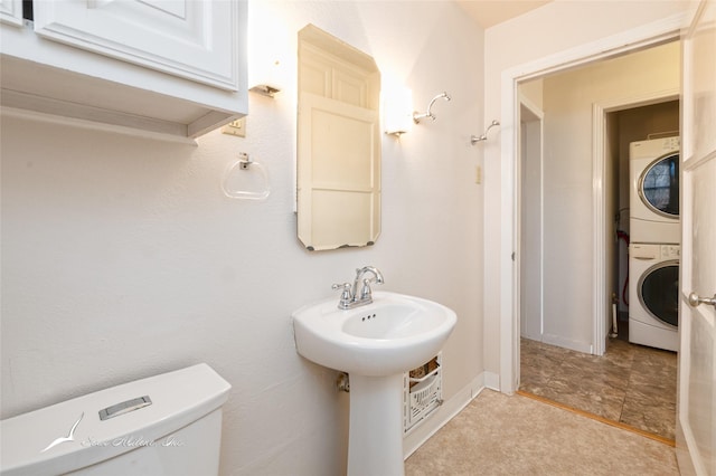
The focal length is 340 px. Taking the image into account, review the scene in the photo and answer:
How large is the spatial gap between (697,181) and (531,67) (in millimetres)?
1134

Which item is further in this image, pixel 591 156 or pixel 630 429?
pixel 591 156

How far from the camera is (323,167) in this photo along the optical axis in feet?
4.15

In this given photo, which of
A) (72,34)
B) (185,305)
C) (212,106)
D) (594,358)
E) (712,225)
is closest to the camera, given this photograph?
(72,34)

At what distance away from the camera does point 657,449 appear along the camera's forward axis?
5.41 ft

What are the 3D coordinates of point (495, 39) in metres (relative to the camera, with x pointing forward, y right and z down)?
(2.21, 0.89, -1.29)

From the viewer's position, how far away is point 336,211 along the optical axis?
1314 millimetres

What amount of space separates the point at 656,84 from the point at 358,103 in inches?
104

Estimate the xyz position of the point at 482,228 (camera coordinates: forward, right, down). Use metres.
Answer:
(2.26, 0.83, -0.06)

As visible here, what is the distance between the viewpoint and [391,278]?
1.58 m

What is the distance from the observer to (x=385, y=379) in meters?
1.14

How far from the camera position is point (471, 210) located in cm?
214

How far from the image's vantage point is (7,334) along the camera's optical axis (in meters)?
0.68

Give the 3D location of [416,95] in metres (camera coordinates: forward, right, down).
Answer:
(1.71, 0.30, -0.72)

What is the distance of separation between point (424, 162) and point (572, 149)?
1.87m

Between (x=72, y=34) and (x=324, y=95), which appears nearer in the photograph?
(x=72, y=34)

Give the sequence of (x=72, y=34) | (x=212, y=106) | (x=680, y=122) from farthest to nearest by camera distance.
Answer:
(x=680, y=122), (x=212, y=106), (x=72, y=34)

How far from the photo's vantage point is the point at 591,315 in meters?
2.80

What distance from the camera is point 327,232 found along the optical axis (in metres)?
1.28

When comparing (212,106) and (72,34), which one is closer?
(72,34)

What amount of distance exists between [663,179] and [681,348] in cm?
193

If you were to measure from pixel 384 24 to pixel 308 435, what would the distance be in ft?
5.64

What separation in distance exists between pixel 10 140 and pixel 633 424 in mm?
2758
